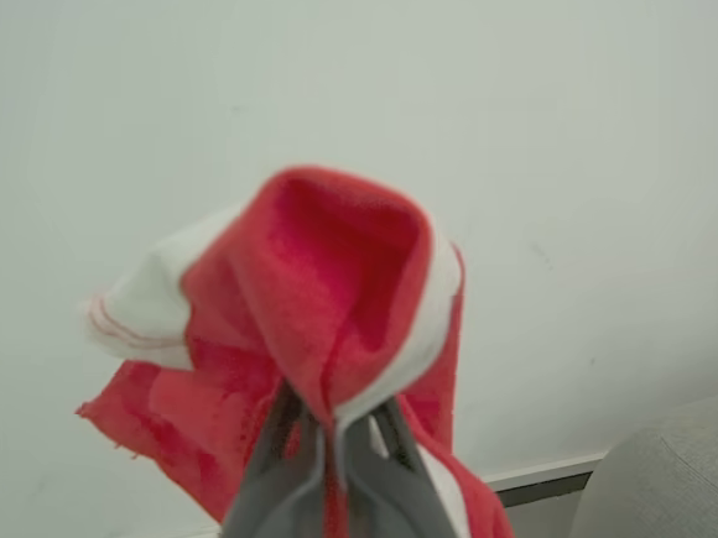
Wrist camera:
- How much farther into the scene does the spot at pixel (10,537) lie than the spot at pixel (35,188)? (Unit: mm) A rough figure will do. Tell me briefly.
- Close to 114 mm.
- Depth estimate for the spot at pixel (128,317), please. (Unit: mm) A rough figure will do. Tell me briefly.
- Close to 119 mm.
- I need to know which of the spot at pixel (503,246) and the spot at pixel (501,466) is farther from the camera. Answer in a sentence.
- I'd go with the spot at pixel (501,466).
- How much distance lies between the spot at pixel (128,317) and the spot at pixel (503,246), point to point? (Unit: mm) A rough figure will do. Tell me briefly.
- Straight line: 677 mm.
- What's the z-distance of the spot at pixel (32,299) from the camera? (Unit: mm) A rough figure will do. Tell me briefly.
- Close to 582 mm.
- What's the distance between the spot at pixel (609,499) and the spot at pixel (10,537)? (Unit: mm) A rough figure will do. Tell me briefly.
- 690 mm
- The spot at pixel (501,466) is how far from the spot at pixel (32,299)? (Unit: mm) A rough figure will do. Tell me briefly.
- roughly 688 mm
